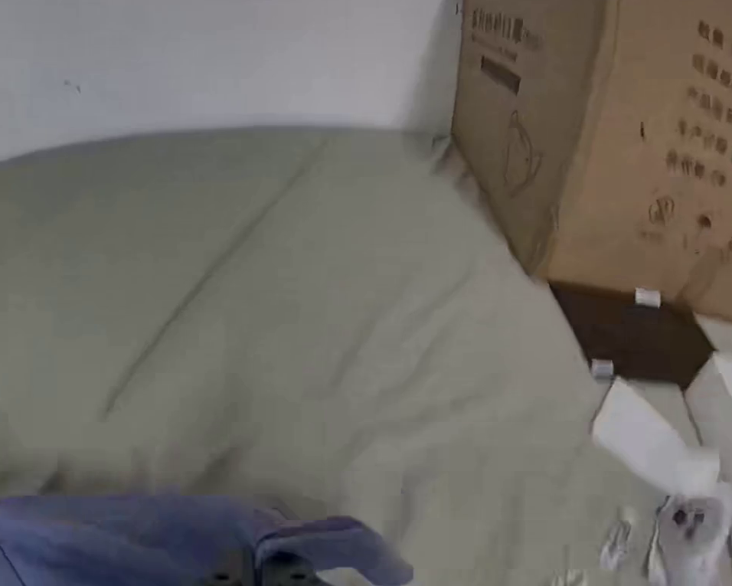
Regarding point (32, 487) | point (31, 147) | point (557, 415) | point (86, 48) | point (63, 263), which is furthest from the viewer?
point (31, 147)

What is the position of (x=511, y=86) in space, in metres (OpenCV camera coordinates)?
(0.242, -0.327, 0.639)

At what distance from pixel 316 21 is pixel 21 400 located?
0.935m

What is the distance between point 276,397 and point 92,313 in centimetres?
25.0

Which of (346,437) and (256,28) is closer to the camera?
(346,437)

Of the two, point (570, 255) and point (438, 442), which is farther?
point (570, 255)

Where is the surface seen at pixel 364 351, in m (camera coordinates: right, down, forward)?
(-0.001, 0.056, 0.420)

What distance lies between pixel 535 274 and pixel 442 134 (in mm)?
584

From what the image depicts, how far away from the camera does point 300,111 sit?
100.2 centimetres

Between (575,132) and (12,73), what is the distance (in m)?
1.254

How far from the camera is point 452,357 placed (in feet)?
1.406

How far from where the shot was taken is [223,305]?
1.485 ft

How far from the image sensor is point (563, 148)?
490 millimetres

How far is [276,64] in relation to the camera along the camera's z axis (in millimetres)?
925

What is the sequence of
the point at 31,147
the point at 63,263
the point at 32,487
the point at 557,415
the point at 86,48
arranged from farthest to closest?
the point at 31,147 > the point at 86,48 > the point at 63,263 > the point at 557,415 > the point at 32,487

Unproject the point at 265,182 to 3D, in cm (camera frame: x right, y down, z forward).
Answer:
(-16.3, -19.1, 71.9)

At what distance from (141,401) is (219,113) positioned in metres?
0.856

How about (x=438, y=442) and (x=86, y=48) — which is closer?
(x=438, y=442)

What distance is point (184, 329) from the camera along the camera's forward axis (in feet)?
1.368

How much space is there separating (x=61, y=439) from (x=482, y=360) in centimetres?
40.6

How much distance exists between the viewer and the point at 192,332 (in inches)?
16.30

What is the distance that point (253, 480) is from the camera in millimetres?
296

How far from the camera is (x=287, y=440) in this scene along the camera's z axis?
329 mm
